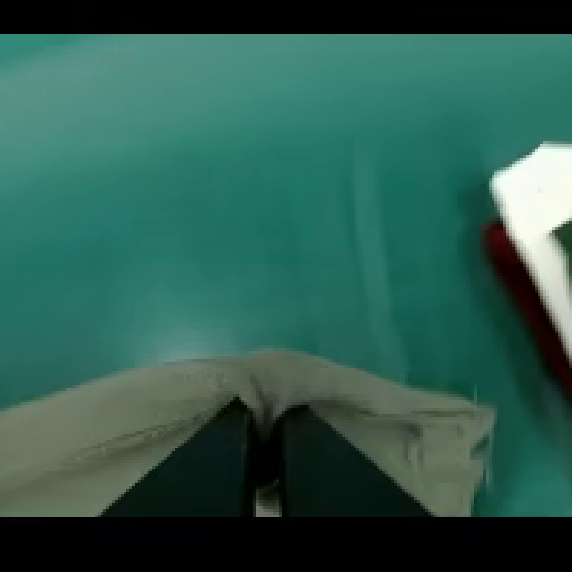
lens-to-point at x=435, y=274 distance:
58.1 centimeters
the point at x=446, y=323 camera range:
57.1 centimeters
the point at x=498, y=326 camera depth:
57.0 centimeters
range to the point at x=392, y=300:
57.6 centimeters
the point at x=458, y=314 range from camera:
57.3 centimeters
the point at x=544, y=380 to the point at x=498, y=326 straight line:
5.6 centimeters
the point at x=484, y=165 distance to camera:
58.8 centimeters
